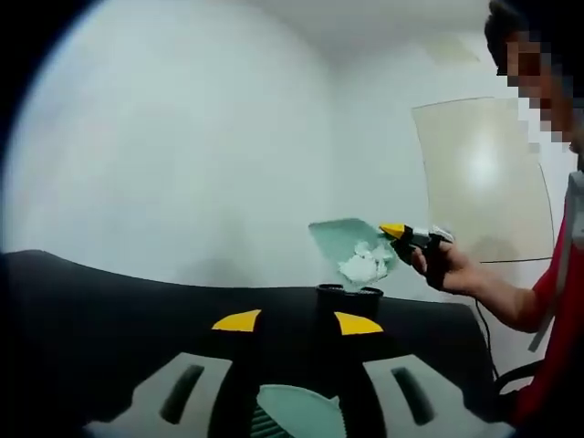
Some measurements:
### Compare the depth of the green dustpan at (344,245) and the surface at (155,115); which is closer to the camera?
green dustpan at (344,245)

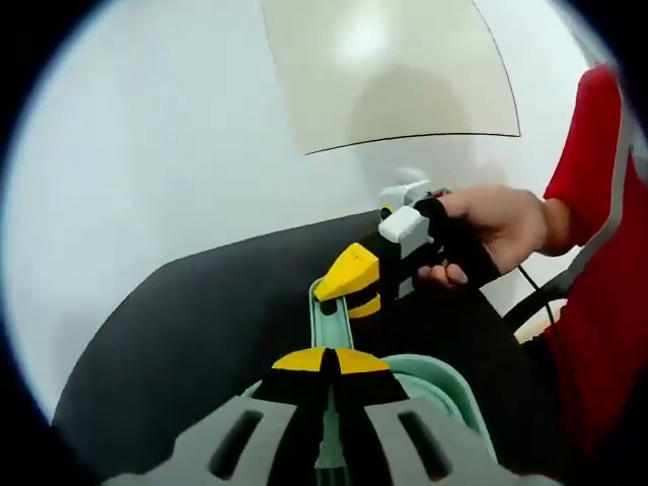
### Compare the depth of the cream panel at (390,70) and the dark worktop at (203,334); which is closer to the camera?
dark worktop

